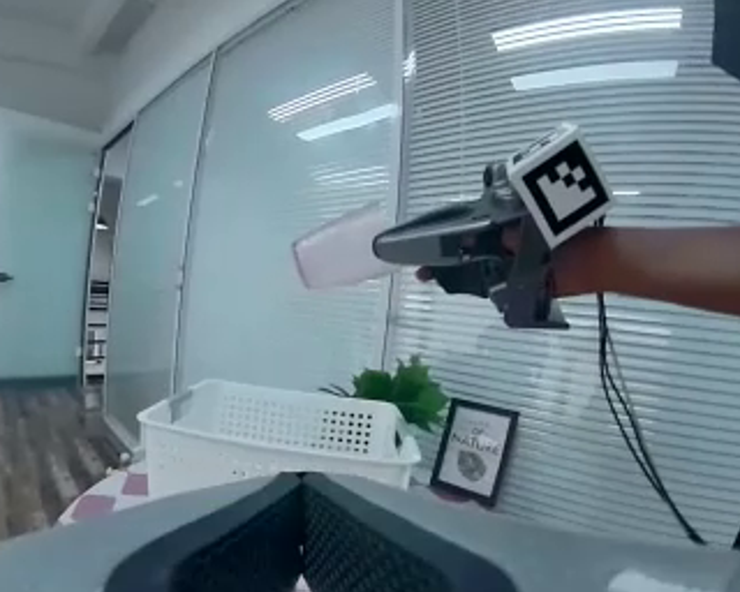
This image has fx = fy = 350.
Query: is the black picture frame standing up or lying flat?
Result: standing up
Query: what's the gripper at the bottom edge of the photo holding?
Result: nothing
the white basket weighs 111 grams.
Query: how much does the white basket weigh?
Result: 111 grams
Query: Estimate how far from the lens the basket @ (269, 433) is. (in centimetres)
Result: 59.2 cm
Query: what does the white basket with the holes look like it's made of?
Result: plastic
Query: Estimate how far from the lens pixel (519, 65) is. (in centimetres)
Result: 79.1 cm
